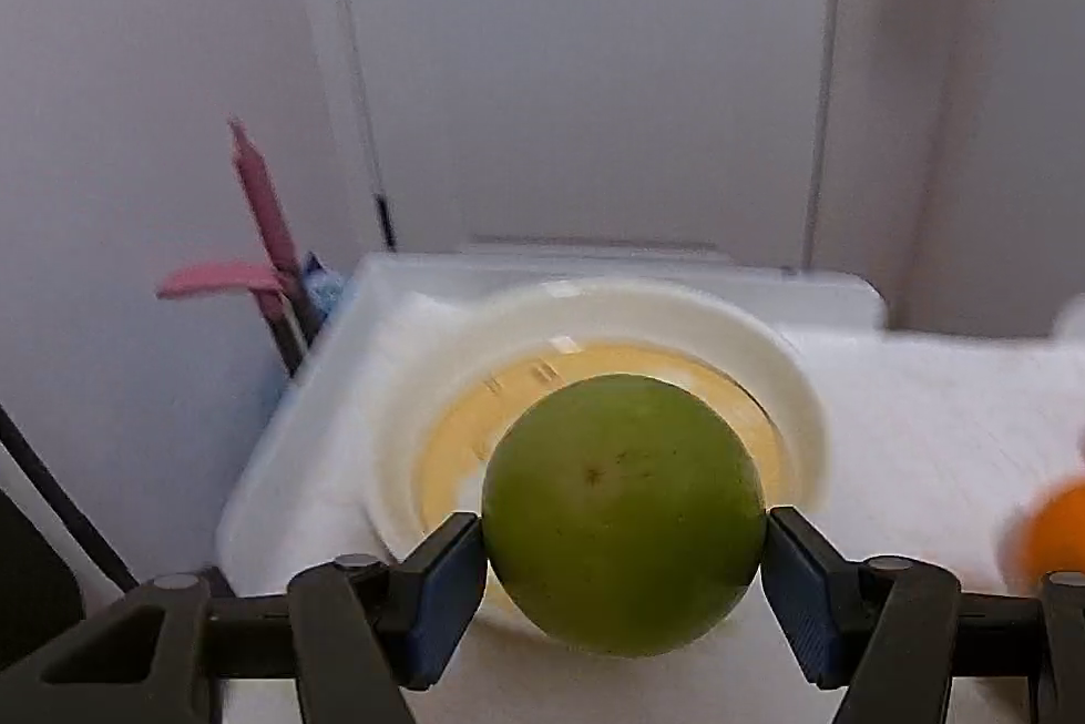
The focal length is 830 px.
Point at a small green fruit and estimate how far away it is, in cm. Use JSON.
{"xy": [622, 501], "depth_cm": 13.0}
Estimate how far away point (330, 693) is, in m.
0.072
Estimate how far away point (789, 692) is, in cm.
28.5
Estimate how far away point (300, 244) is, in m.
1.277
